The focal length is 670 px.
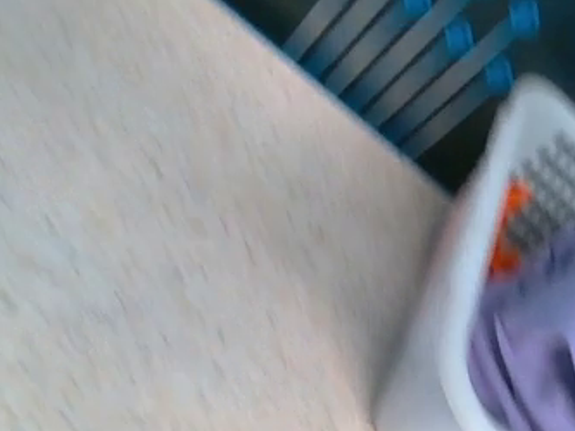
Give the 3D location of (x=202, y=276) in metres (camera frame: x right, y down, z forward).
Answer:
(-0.041, 0.031, 0.344)

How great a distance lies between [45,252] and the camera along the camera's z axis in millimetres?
309

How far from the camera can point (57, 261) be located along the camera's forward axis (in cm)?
31.0

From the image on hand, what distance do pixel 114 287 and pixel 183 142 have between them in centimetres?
9.9

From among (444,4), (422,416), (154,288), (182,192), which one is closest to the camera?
(422,416)

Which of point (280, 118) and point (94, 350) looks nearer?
point (94, 350)

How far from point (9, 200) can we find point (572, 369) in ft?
0.89

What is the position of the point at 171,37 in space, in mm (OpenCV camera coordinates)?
(-66, -104, 415)

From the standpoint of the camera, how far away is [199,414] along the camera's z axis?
30.6 centimetres

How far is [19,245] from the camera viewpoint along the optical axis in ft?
1.00

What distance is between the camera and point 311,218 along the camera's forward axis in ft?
1.32

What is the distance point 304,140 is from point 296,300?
4.51 inches

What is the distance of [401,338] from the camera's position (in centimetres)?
39.3

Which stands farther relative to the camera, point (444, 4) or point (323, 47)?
point (323, 47)

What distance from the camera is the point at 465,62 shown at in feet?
1.44

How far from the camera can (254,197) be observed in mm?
388

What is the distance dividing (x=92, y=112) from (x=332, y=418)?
197mm

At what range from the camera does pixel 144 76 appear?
38.9 centimetres

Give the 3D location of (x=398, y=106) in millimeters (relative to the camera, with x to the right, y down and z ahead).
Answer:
(78, -77, 476)

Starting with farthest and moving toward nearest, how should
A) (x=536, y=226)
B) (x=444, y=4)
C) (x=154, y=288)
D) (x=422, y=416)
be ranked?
(x=536, y=226), (x=444, y=4), (x=154, y=288), (x=422, y=416)

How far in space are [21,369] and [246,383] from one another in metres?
0.10

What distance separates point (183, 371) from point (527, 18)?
0.946ft
